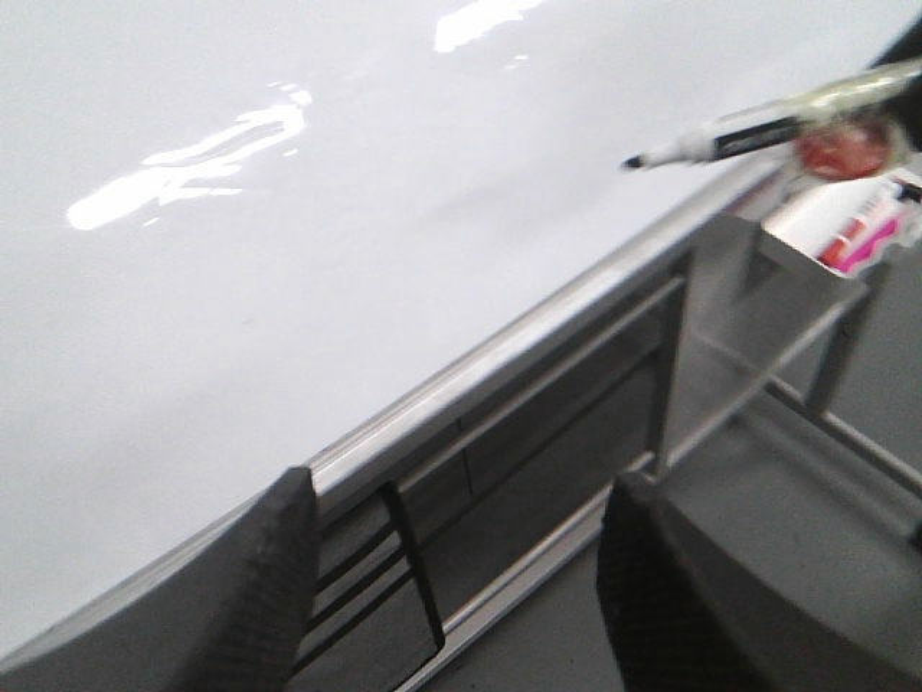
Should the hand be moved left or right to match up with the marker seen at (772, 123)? right
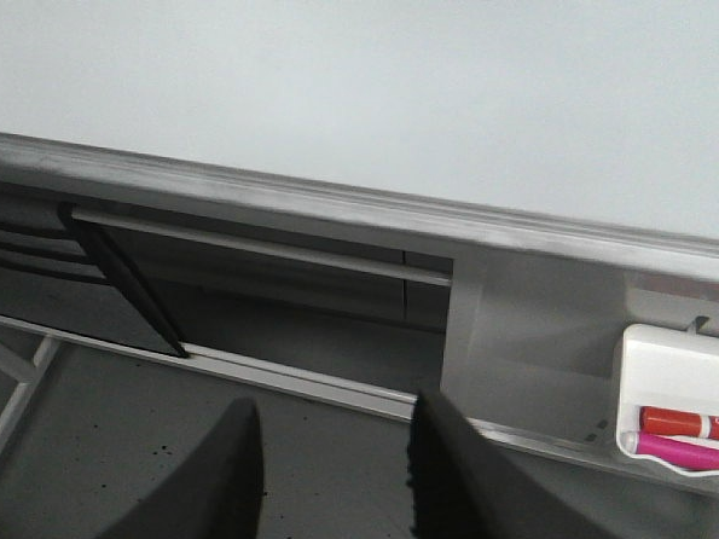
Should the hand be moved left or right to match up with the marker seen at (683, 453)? right
